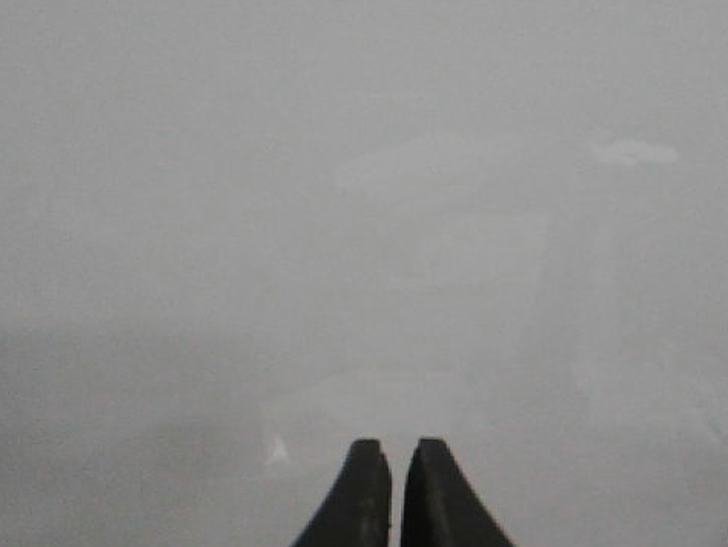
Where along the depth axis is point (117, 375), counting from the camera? 0.198 m
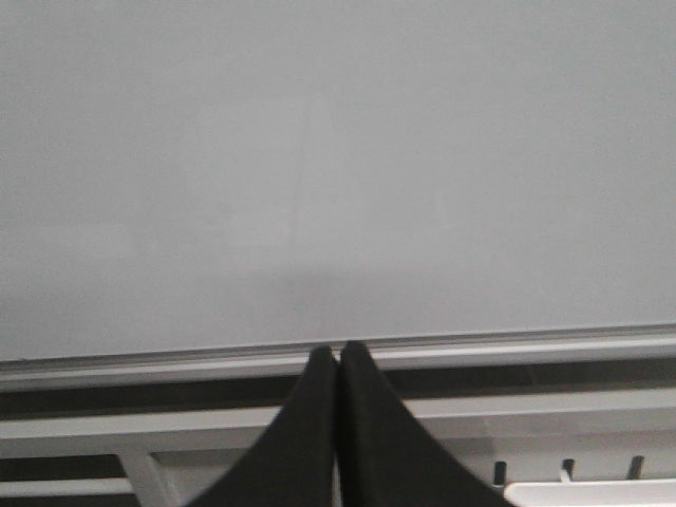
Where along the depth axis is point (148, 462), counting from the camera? 0.324 m
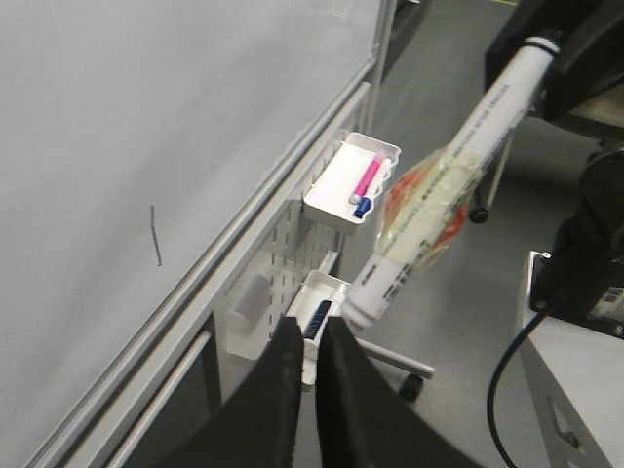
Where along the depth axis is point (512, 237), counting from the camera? 1.573 m
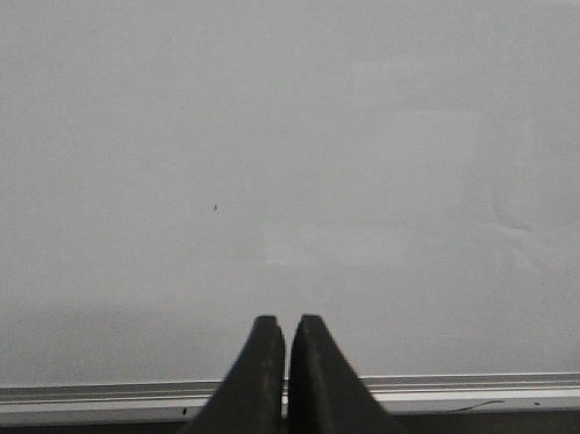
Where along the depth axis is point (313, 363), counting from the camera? 0.092 m
